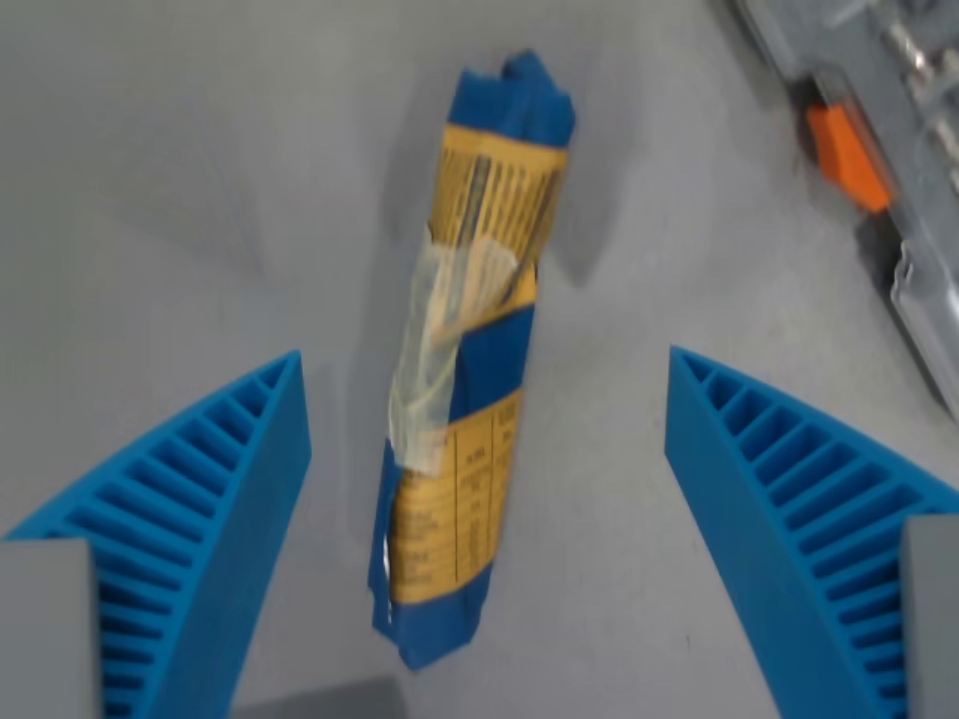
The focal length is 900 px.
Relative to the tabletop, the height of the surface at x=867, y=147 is 1.9cm.
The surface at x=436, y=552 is 3.4cm above the tabletop.
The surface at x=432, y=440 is 3.5cm above the tabletop.
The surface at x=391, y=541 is 3.3cm above the tabletop.
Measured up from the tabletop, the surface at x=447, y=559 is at 3.2cm.
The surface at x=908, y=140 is 2.2cm above the tabletop.
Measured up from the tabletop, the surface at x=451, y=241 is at 3.5cm.
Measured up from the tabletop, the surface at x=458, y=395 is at 3.2cm.
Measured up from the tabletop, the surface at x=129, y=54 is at 0.0cm.
